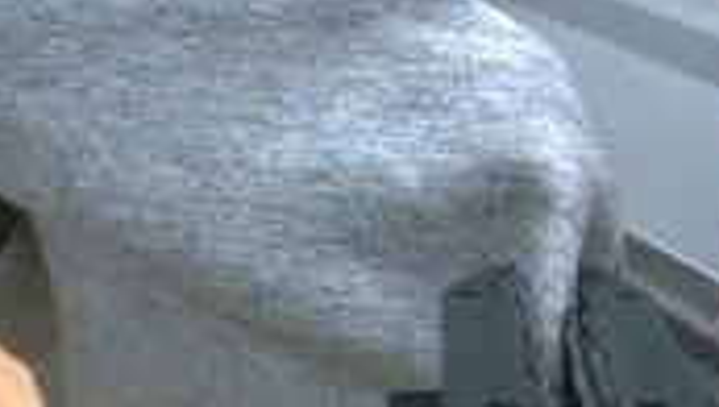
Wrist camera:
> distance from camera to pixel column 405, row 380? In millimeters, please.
123
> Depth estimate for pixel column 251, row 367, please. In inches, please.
6.2
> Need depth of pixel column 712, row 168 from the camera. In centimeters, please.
143.5
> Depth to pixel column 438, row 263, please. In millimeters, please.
121
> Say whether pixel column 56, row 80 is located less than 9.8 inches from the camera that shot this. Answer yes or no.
Yes
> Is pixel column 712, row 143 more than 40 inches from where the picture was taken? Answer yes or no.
Yes
